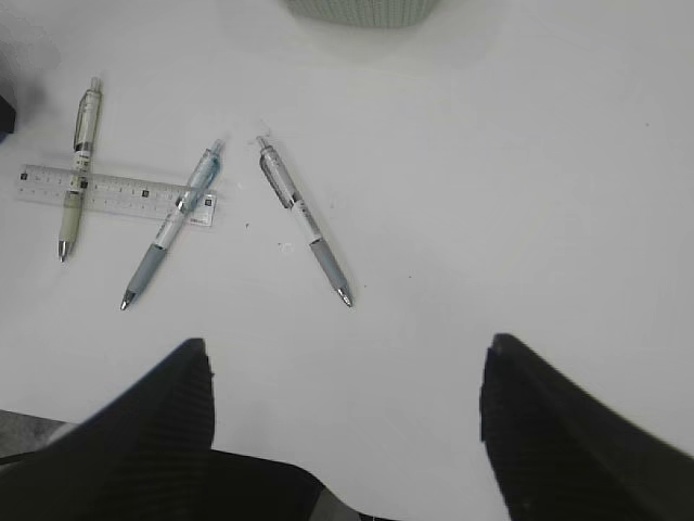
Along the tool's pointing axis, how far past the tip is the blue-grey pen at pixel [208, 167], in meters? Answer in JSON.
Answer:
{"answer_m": 0.304}
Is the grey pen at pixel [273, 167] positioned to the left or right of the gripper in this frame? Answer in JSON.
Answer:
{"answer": "left"}
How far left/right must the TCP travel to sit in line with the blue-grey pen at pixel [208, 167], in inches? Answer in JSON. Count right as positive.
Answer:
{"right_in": -3.9}
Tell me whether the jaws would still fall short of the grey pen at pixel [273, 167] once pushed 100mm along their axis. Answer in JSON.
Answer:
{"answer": true}
